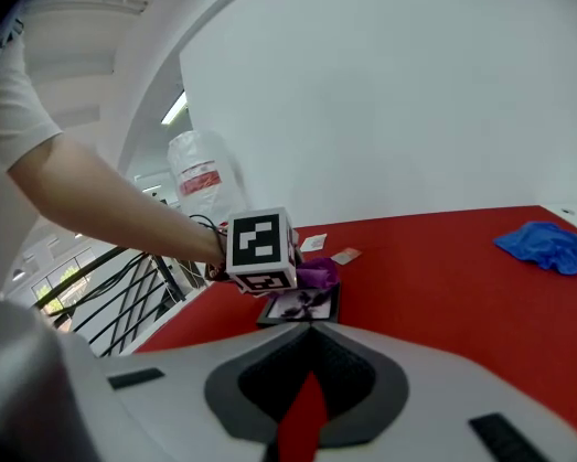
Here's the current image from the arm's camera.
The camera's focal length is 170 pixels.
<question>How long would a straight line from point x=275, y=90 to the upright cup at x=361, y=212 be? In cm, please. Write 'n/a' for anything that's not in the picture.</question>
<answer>n/a</answer>
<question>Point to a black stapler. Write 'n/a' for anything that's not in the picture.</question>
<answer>n/a</answer>
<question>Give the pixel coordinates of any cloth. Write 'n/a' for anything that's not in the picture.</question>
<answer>x=319, y=271</answer>
